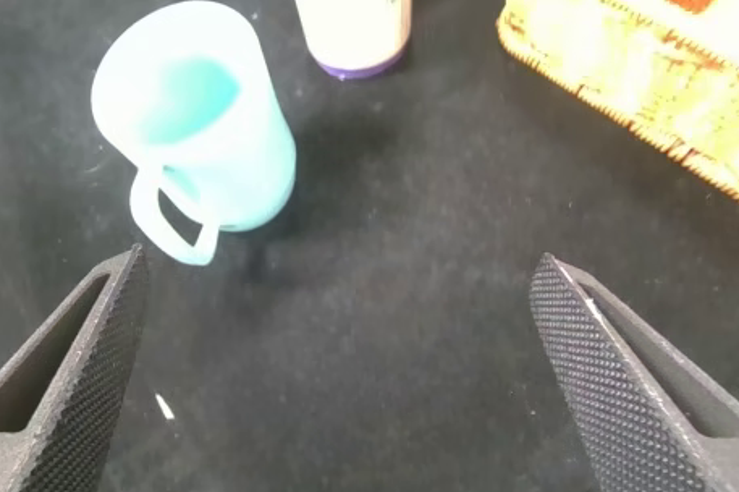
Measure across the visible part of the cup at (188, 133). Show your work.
Real size ≈ 7.1 cm
Edge pixels: (128, 157), (275, 100)
Size in the image = √((275 - 128)² + (157 - 100)²) = 158 px
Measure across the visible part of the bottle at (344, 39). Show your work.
Real size ≈ 5.8 cm
Edge pixels: (306, 39), (406, 39)
Size in the image = 406 - 306 = 100 px
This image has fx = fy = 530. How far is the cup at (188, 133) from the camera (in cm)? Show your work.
Depth = focal length × real size / size in the image = 530 × 7.1 / 158 = 23.8 cm
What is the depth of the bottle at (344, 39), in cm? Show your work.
Depth = focal length × real size / size in the image = 530 × 5.8 / 100 = 30.7 cm
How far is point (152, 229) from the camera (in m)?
0.227
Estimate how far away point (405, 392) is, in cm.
25.0
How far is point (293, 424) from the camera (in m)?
0.259
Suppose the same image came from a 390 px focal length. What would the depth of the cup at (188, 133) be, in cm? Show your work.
Depth = focal length × real size / size in the image = 390 × 7.1 / 158 = 17.5 cm
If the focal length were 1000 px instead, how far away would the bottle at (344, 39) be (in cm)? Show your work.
Depth = focal length × real size / size in the image = 1000 × 5.8 / 100 = 58.0 cm
